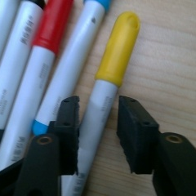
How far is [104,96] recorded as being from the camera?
4.13 inches

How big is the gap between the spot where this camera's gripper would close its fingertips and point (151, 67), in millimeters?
46

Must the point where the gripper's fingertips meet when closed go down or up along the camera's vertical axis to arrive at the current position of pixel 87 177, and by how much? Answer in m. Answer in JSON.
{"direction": "down", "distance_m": 0.045}

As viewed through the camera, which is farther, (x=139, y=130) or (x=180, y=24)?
(x=180, y=24)

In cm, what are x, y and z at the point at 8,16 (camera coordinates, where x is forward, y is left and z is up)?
(10.7, 5.7, 5.2)

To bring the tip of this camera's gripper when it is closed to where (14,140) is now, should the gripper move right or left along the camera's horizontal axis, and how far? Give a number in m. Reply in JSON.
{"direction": "left", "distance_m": 0.048}

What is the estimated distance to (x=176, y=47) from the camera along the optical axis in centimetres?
12.3

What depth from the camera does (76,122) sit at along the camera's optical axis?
0.072 metres

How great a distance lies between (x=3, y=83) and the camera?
0.103 m

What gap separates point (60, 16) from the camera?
108 millimetres

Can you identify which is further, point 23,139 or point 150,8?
point 150,8

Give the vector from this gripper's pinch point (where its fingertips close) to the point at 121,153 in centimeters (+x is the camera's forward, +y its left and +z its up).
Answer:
(0.3, -1.6, -2.9)

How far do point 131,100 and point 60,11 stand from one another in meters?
0.070

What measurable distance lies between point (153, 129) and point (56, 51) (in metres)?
0.074

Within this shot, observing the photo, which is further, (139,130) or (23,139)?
(23,139)

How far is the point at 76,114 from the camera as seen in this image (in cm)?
7.6

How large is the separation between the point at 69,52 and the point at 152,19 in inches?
2.44

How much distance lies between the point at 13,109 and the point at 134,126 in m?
0.072

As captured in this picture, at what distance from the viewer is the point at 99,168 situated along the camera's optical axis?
0.114m

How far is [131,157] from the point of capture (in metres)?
0.077

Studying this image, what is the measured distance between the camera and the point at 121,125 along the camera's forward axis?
9.2cm

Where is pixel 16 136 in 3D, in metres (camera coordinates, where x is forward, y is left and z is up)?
(0.101, 0.048, -0.023)

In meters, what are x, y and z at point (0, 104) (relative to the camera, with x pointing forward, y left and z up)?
(0.101, 0.058, -0.004)

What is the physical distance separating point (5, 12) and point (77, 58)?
5.4 centimetres

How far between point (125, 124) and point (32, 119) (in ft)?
0.185

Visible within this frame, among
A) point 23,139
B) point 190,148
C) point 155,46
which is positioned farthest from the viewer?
point 155,46

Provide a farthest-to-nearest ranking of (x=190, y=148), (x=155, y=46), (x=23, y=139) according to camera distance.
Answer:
(x=155, y=46) → (x=23, y=139) → (x=190, y=148)
